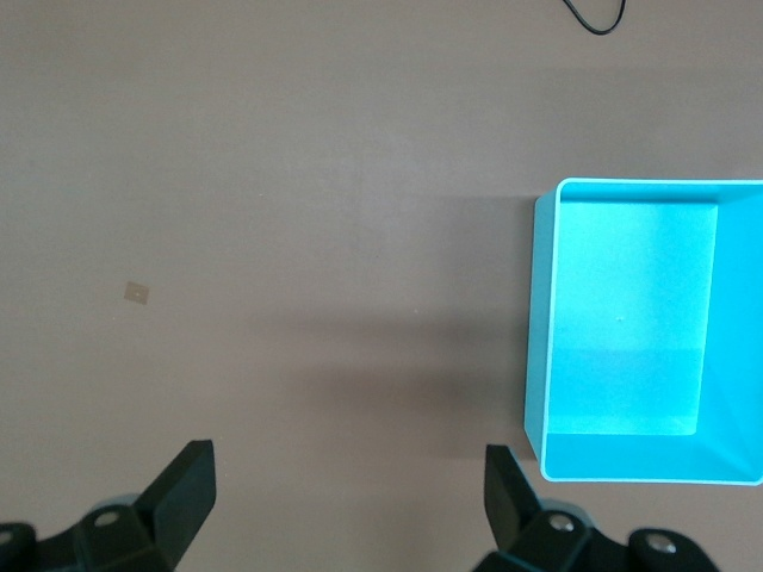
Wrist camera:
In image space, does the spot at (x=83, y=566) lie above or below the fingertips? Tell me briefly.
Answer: The spot at (x=83, y=566) appears below the fingertips in the image.
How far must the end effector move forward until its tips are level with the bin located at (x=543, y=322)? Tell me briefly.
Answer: 13.5 inches.
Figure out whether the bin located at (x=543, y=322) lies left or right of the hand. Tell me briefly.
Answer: Looks like right.
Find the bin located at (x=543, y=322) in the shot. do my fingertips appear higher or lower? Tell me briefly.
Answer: The fingertips are lower in the shot.
